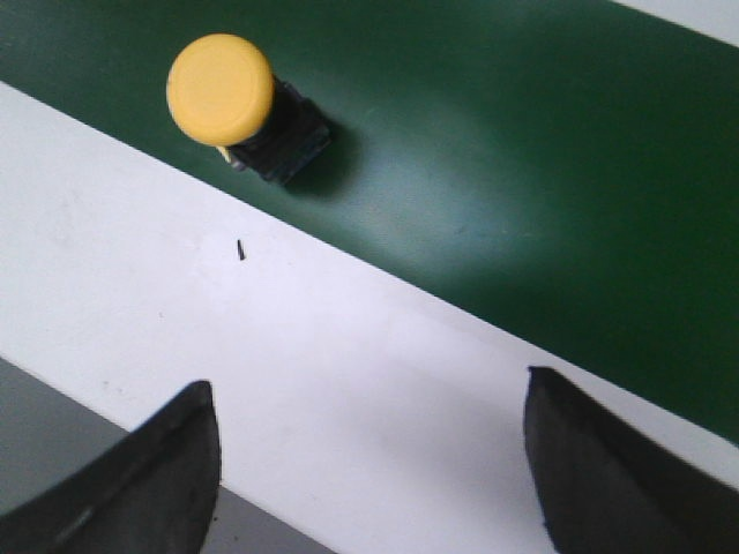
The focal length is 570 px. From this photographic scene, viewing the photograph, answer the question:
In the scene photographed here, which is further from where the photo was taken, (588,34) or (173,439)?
(588,34)

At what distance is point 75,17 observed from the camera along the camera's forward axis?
0.295 metres

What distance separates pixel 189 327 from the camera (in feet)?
1.149

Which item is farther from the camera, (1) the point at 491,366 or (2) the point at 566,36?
(1) the point at 491,366

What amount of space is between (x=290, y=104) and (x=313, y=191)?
2.00 inches

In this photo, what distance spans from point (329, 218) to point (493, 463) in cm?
16.4

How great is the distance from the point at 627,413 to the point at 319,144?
0.212m

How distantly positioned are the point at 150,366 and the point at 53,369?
6.8cm

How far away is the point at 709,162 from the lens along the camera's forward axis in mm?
230

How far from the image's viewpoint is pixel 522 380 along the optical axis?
1.017 feet

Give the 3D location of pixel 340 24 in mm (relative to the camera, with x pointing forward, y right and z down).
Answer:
(264, -12, -110)

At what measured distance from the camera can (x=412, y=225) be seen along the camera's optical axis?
25.3 cm

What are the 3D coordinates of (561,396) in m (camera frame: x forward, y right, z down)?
(0.099, 0.034, 0.023)

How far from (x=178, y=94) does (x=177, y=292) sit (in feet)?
0.616

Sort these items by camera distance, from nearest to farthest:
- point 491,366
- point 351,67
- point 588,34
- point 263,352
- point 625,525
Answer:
point 625,525 < point 588,34 < point 351,67 < point 491,366 < point 263,352

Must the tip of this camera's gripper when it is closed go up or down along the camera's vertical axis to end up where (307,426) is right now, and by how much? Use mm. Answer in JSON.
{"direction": "down", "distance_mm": 63}

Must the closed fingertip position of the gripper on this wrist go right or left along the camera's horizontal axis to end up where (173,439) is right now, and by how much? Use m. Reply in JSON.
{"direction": "left", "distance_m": 0.033}

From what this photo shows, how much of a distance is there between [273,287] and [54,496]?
267mm

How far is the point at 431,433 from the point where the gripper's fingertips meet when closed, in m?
0.213

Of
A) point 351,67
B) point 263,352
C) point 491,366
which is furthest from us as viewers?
point 263,352

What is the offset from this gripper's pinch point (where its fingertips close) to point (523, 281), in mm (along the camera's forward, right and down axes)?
(127, 64, -24)

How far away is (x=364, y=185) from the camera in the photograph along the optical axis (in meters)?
0.258

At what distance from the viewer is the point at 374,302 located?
0.327 meters

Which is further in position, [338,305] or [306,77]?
[338,305]

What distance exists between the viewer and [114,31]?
11.40 inches

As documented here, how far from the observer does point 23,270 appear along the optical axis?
375mm

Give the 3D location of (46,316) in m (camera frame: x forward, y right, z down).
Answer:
(0.370, -0.206, 0.034)
